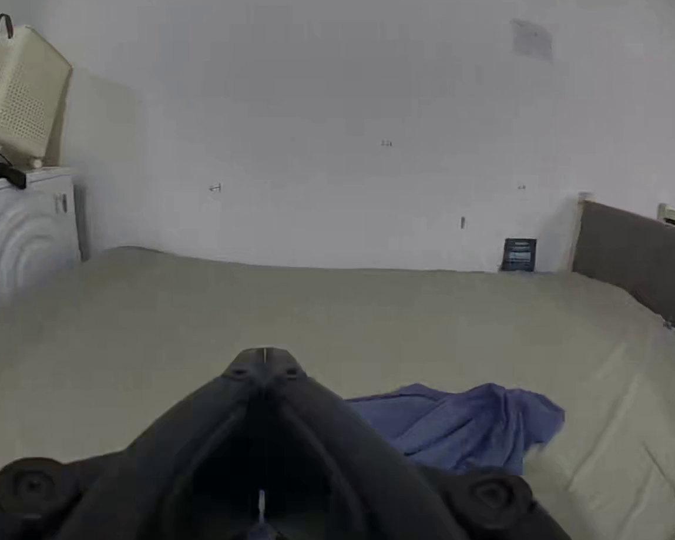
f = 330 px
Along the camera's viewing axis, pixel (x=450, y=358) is 71.2 cm out.
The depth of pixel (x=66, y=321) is 61.7 cm.
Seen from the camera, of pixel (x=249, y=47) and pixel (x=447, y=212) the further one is pixel (x=447, y=212).
